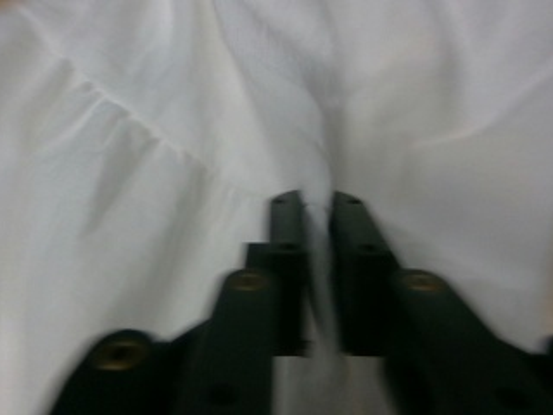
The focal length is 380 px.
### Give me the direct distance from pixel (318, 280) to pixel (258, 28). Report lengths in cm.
about 13.9 centimeters

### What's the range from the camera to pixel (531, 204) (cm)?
about 12.0 centimeters

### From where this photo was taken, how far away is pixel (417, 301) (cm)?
about 6.6 centimeters

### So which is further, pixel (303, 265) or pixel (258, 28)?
pixel (258, 28)

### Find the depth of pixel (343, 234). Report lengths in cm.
about 8.5 centimeters

